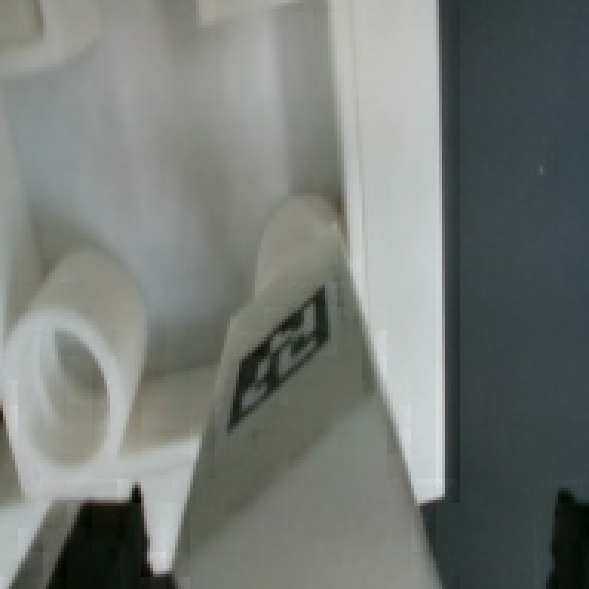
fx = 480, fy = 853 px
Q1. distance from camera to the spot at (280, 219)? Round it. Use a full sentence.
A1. The camera is separated from the spot at (280, 219) by 15 cm.

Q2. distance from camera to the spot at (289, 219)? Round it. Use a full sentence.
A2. The camera is separated from the spot at (289, 219) by 15 cm.

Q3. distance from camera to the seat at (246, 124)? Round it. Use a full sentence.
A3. The camera is separated from the seat at (246, 124) by 15 cm.

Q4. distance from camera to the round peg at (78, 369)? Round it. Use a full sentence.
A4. The camera is separated from the round peg at (78, 369) by 17 cm.

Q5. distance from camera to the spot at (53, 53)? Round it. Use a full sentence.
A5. The camera is separated from the spot at (53, 53) by 12 cm.

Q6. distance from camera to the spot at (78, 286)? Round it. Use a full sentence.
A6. The camera is separated from the spot at (78, 286) by 15 cm.

